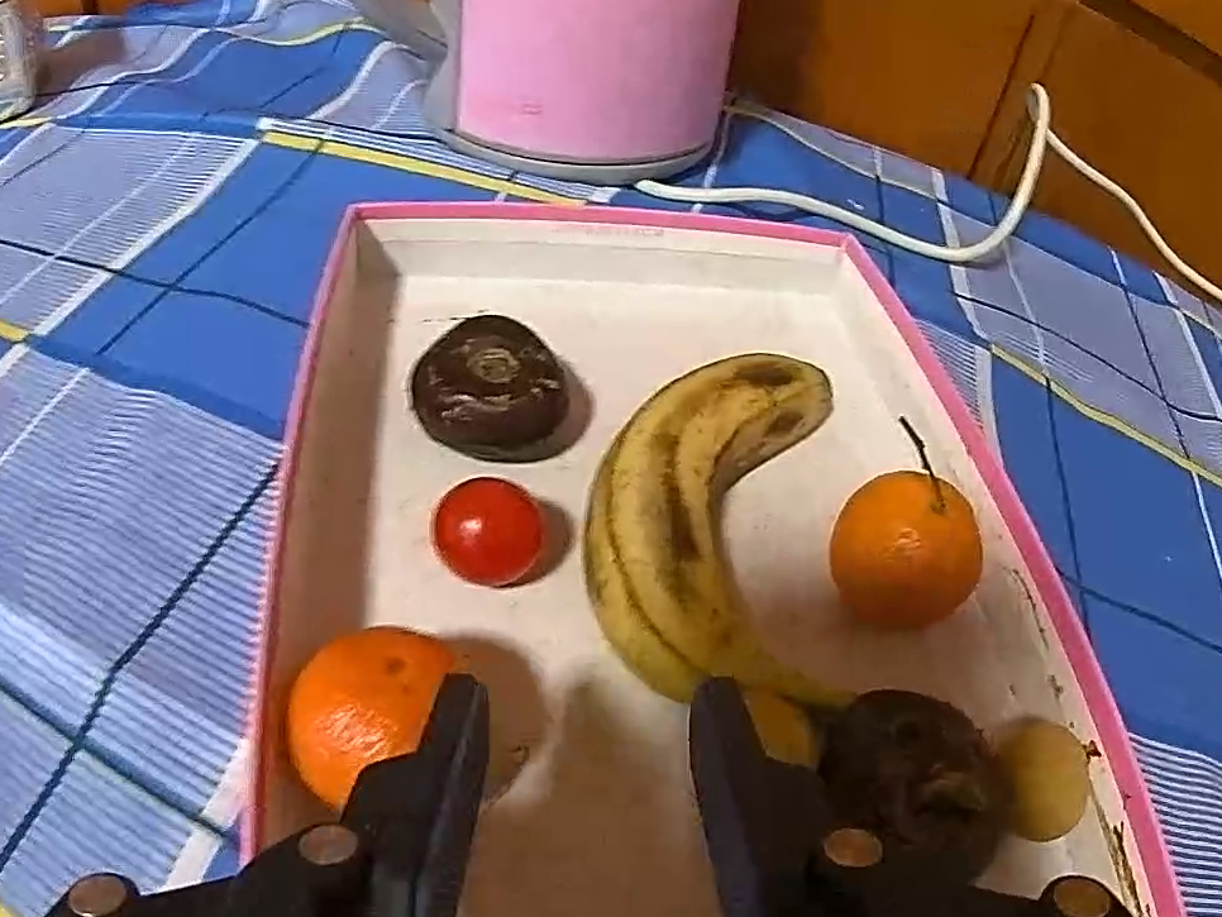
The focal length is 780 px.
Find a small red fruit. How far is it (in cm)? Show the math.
Location: (487, 530)
Edge pixels: (432, 519), (549, 545)
Size in pixels = √((549 - 432)² + (545 - 519)²) = 120 px
True size ≈ 2.8 cm
Distance = focal length · true size / size in pixels = 780 · 2.8 / 120 = 18.2 cm
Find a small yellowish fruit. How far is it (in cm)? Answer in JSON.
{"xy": [1046, 777], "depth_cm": 14.8}
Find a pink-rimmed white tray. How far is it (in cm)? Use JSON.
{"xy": [320, 420], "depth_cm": 19.3}
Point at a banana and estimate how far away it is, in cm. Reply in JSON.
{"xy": [679, 496], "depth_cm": 18.0}
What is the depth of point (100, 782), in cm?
13.8
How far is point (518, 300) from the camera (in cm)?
26.3
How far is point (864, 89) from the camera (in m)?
0.429
